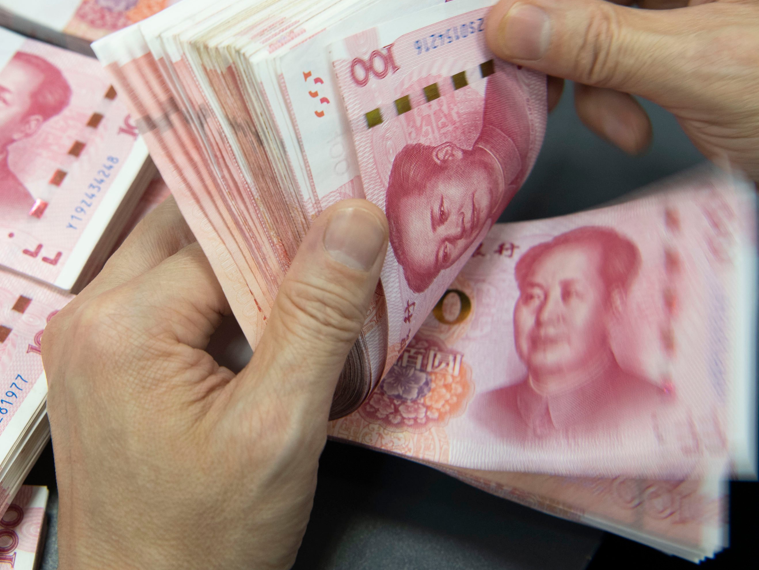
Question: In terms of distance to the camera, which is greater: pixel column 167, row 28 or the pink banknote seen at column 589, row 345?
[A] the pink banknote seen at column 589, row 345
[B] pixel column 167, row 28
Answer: A

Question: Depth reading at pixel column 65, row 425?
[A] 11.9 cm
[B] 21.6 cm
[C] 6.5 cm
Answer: B

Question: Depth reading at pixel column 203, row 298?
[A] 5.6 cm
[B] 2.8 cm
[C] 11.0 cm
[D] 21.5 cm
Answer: D

